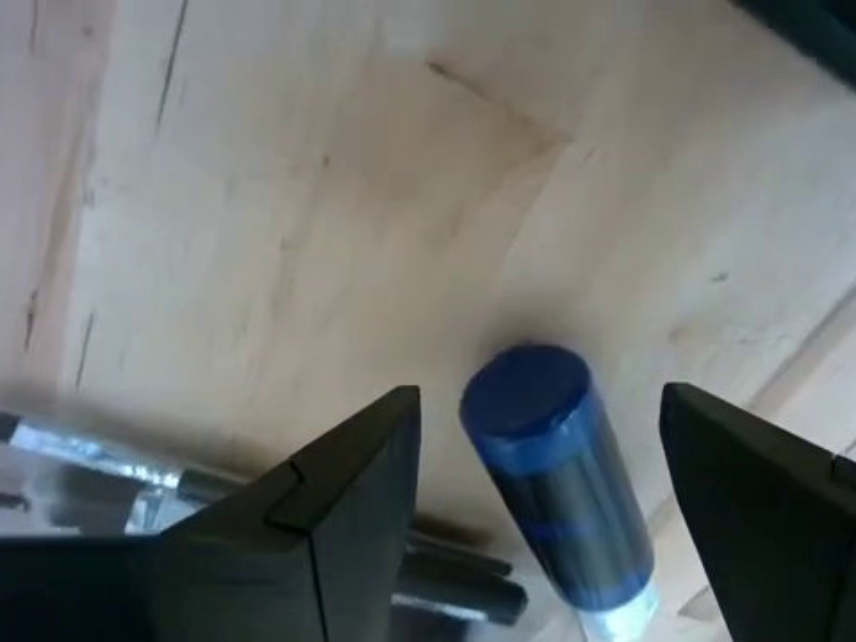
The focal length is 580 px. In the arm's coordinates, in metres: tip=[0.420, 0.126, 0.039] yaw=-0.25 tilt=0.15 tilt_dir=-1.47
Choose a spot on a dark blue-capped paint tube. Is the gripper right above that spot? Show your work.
Dark blue-capped paint tube: pixel (557, 468)
Going straight down, the gripper lands at: (532, 308)
Offset right in the picture ≈ 0.003 m
Offset up in the picture ≈ -0.023 m
Picture right, in the arm's axes = (cos(yaw), sin(yaw)) = (cos(-0.25), sin(-0.25)) = (0.969, -0.247)
Picture up, in the arm's axes = (-sin(yaw), cos(yaw)) = (0.247, 0.969)
Move = offset right × picture right + offset up × picture up = 0.003 × (0.969, -0.247) + (-0.023) × (0.247, 0.969) = (-0.003, -0.023) m
New position = tip + move = (0.420, 0.126) + (-0.003, -0.023) = (0.417, 0.103) m
Distance to move = √((-0.003)² + (-0.023)²) = 0.023 m
Lined up (within 0.02 m)? 0.023 ≥ 0.02, so no
